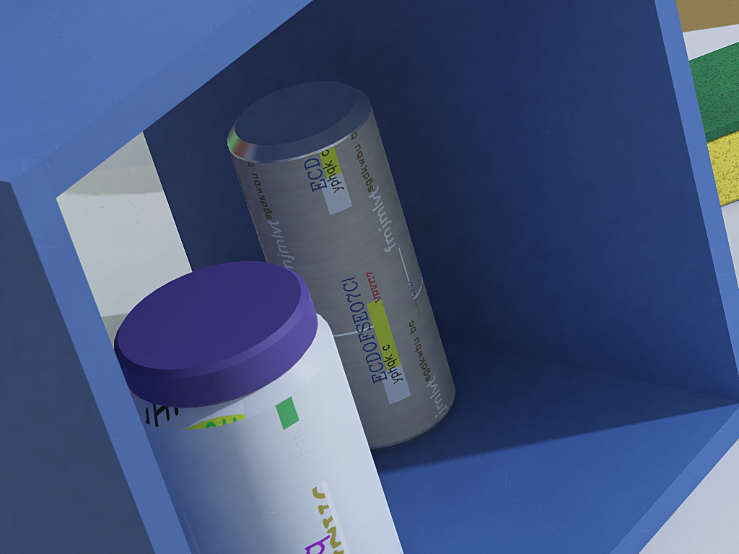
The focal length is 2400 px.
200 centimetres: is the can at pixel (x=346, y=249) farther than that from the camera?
no

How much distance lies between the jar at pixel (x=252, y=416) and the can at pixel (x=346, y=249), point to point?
approx 11.5 centimetres

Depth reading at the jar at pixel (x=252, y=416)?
That's 75.3 centimetres.

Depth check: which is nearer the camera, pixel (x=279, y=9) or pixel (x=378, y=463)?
Pixel (x=279, y=9) is nearer the lens.

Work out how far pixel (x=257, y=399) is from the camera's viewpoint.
Around 75.4 centimetres.

